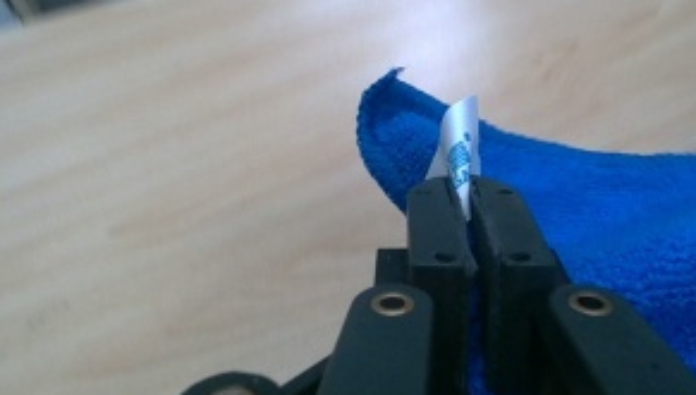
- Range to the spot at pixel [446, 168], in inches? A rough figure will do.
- The spot at pixel [446, 168] sits about 5 in away.
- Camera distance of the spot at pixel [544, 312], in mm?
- The spot at pixel [544, 312] sits about 71 mm away.
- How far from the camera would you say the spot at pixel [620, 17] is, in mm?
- It's roughly 298 mm from the lens.
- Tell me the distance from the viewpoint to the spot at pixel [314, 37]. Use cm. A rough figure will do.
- Estimated at 30 cm.
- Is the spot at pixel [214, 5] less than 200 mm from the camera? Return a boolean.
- false
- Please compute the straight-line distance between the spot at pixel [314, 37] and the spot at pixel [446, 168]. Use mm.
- Estimated: 198 mm.
